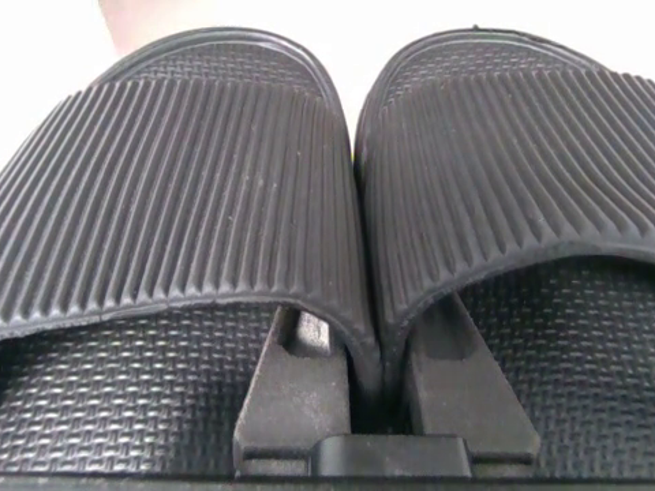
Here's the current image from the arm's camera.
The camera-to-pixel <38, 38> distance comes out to 23 centimeters.
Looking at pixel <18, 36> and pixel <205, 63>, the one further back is pixel <18, 36>.
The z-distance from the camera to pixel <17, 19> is 22 centimeters.
